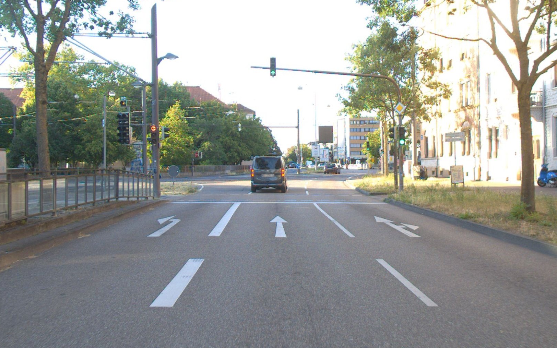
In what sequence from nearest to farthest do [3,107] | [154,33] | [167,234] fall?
[167,234] → [154,33] → [3,107]

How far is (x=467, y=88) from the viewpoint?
41446mm

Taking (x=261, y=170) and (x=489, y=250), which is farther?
(x=261, y=170)

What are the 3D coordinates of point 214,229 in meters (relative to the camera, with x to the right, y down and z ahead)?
(-1.52, 1.25, 13.26)

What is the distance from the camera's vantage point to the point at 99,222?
44.4 feet

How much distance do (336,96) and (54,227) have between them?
19.7 m

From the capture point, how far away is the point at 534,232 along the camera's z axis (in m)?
11.3

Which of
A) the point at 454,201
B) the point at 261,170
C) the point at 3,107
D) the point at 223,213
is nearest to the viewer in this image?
the point at 223,213

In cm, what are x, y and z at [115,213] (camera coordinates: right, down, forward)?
(-457, 105, 1566)

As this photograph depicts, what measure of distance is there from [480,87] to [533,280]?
112 feet

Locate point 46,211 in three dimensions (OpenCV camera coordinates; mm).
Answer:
(-5534, 836, 13313)

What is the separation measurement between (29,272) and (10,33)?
7.42 m

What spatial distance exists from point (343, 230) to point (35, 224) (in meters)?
6.71

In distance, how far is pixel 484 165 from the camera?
38675 mm

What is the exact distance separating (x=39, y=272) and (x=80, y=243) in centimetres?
287

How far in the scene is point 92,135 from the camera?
221 ft

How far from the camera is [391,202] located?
2260cm

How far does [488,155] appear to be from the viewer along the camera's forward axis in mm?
38116

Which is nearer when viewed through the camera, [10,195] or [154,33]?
[10,195]

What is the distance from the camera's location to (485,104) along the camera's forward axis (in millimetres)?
38265

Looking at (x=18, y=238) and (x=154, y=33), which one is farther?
(x=154, y=33)

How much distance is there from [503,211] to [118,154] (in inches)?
2372

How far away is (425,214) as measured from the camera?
17520 millimetres
